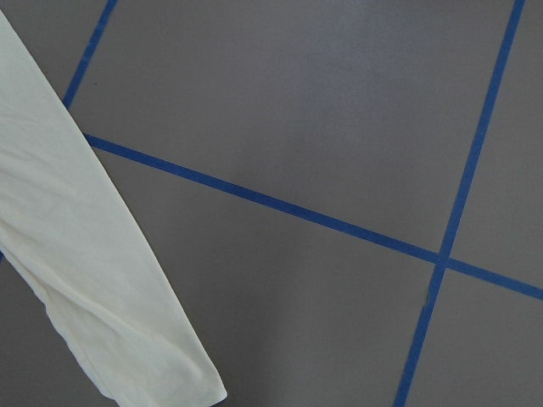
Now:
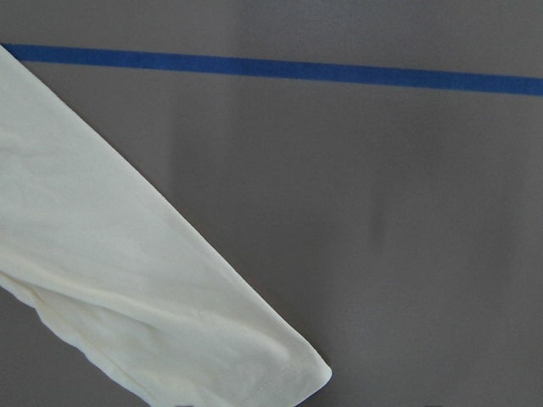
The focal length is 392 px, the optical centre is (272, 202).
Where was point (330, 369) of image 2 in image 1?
[226, 392]
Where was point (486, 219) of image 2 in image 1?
[346, 317]
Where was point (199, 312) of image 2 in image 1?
[152, 332]
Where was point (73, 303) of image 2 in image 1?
[71, 306]
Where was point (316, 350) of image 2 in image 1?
[220, 377]
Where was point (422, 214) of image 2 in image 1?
[308, 303]
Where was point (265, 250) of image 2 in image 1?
[206, 302]
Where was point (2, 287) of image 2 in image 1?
[27, 283]
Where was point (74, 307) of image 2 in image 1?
[71, 308]
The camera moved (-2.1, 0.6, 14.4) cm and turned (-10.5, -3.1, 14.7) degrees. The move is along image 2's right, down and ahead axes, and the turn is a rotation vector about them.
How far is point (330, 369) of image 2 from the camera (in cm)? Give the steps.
In image 1: (226, 392)
Lens distortion: small
With the camera's turn undone = (226, 392) rotated by (10.5, 3.1, -14.7) degrees = (287, 312)
Shift in y = 312 − 369 = -57 px
Pixels from centre = 312 − 202 = 110 px
Depth = (focal length × move down − pixels from centre × move ahead) ÷ shift = (392 × 0.6 − 110 × 14.4) ÷ (-57) = (235.2 − 1584) ÷ (-57) = -1348.8 ÷ (-57) = 23.7 cm
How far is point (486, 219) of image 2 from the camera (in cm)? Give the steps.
In image 1: (346, 317)
Lens distortion: small
With the camera's turn undone = (346, 317) rotated by (10.5, 3.1, -14.7) degrees = (383, 219)
Shift in x = 383 − 486 = -103 px
Pixels from centre = 383 − 272 = 111 px
Depth = (focal length × move right − pixels from centre × move ahead) ÷ shift = (392 × (-2.1) − 111 × 14.4) ÷ (-103) = (-823.2 − 1598.4) ÷ (-103) = -2421.6 ÷ (-103) = 23.5 cm
